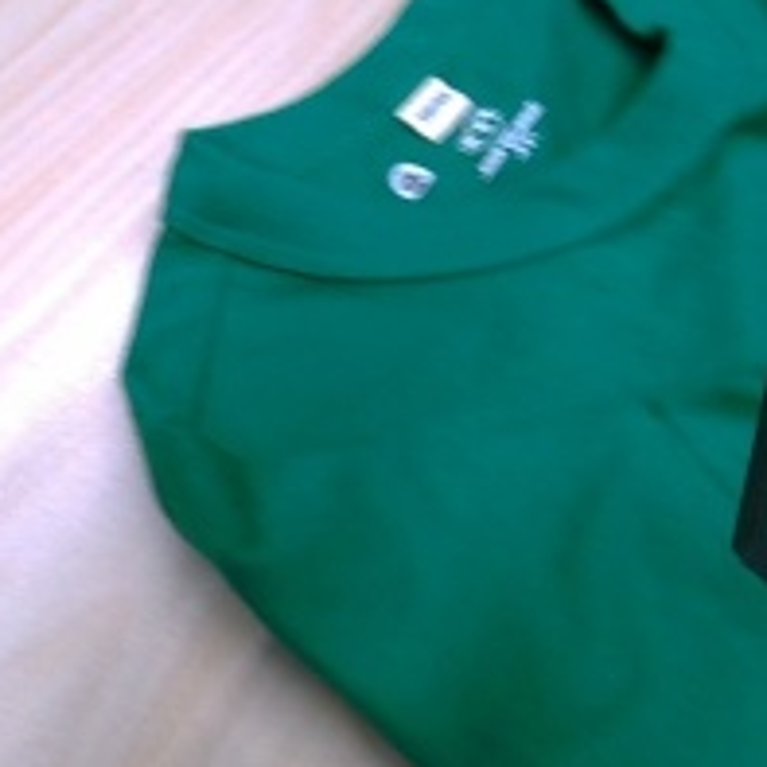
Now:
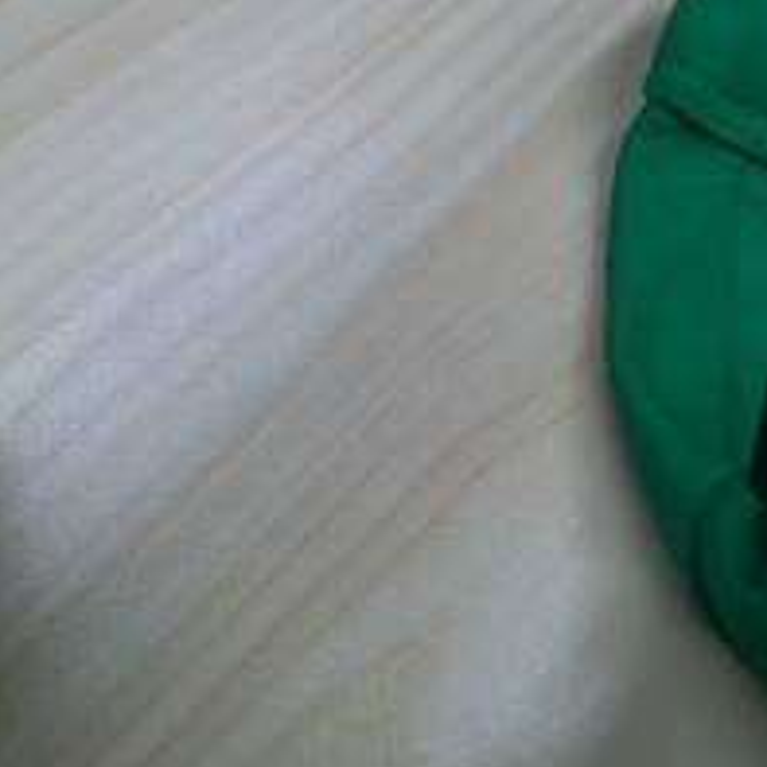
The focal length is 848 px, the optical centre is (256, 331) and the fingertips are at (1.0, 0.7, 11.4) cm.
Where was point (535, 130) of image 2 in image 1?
[107, 254]
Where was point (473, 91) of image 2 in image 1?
[70, 232]
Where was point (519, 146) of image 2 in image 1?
[95, 266]
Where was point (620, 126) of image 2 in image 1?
[155, 244]
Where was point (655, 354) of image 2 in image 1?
[153, 392]
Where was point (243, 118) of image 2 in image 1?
out of view
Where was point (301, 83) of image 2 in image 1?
out of view
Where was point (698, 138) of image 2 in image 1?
[195, 247]
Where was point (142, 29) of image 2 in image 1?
out of view
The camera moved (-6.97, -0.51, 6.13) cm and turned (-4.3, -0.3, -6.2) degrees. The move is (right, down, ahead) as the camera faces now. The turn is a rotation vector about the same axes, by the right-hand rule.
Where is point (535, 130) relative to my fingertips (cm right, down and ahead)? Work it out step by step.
Match in image 1: (107, 254)
Lens distortion: small
Without the rotation = (107, 254) rotated by (4.3, 0.3, 6.2) degrees = (123, 174)
Shift in x = 123 − 535 = -412 px
Pixels from centre = 123 − 256 = -133 px
Depth = (focal length × move right − pixels from centre × move ahead) ÷ shift = (848 × (-6.97) − (-133) × 6.13) ÷ (-412) = (-5910.56 − (-815.29)) ÷ (-412) = -5095.27 ÷ (-412) = 12.4 cm
Right of the camera = (x − centre x) × depth ÷ focal length = (535 − 256) × 12.4 ÷ 848 = 4.1 cm
Down from the camera = (y − centre y) × depth ÷ focal length = (130 − 331) × 12.4 ÷ 848 = -2.9 cm
From the fingertips = (right, down, depth) − fingertips = (4.1, -2.9, 12.4) − (1.0, 0.7, 11.4) = (3.1, -3.6, 1.0) cm
Between the fingers? no
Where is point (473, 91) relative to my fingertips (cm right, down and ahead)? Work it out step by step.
Match in image 1: (70, 232)
Lens distortion: small
Without the rotation = (70, 232) rotated by (4.3, 0.3, 6.2) degrees = (88, 147)
Shift in x = 88 − 473 = -385 px
Pixels from centre = 88 − 256 = -168 px
Depth = (focal length × move right − pixels from centre × move ahead) ÷ shift = (848 × (-6.97) − (-168) × 6.13) ÷ (-385) = (-5910.56 − (-1029.84)) ÷ (-385) = -4880.72 ÷ (-385) = 12.7 cm
Right of the camera = (x − centre x) × depth ÷ focal length = (473 − 256) × 12.7 ÷ 848 = 3.2 cm
Down from the camera = (y − centre y) × depth ÷ focal length = (91 − 331) × 12.7 ÷ 848 = -3.6 cm
From the fingertips = (right, down, depth) − fingertips = (3.2, -3.6, 12.7) − (1.0, 0.7, 11.4) = (2.2, -4.3, 1.3) cm
Between the fingers? no
